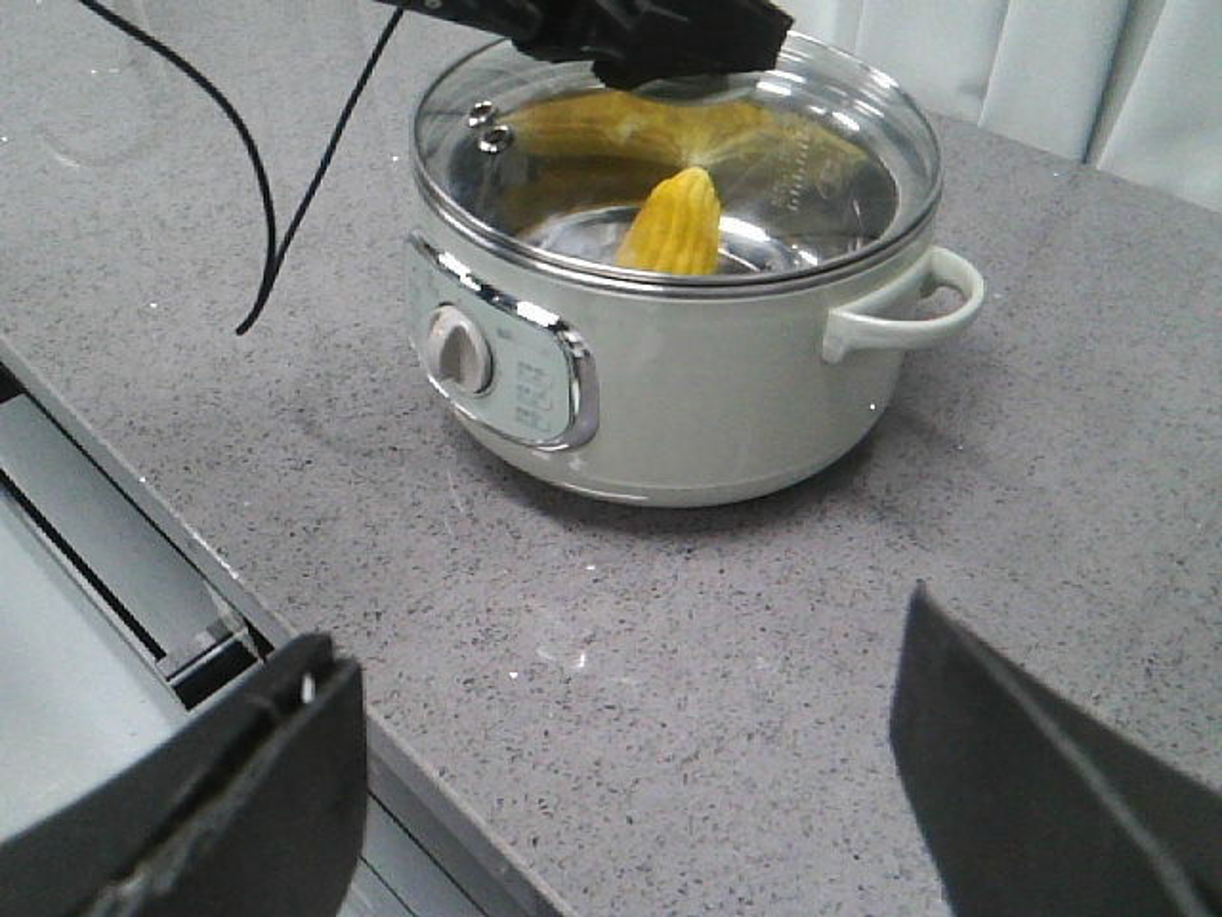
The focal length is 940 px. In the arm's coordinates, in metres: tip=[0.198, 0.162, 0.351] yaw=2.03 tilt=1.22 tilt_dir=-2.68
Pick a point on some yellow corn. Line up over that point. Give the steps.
Yellow corn: pixel (673, 237)
Going straight down, the gripper lands: below the image
Error right in the image ≈ 0.028 m
Error up in the image ≈ 0.341 m
Image right, in the arm's axes = (cos(yaw), sin(yaw)) = (cos(2.03), sin(2.03)) = (-0.443, 0.896)
Image up, in the arm's axes = (-sin(yaw), cos(yaw)) = (-0.896, -0.443)
Move = error right * image right + error up * image up = 0.028 * (-0.443, 0.896) + 0.341 * (-0.896, -0.443) = (-0.318, -0.126) m
New position = tip + move = (0.198, 0.162) + (-0.318, -0.126) = (-0.120, 0.036) m
Distance to move = sqrt((-0.318)^2 + (-0.126)^2) = 0.342 m
Already lined up (within 0.02 m)? 0.342 >= 0.02, so no
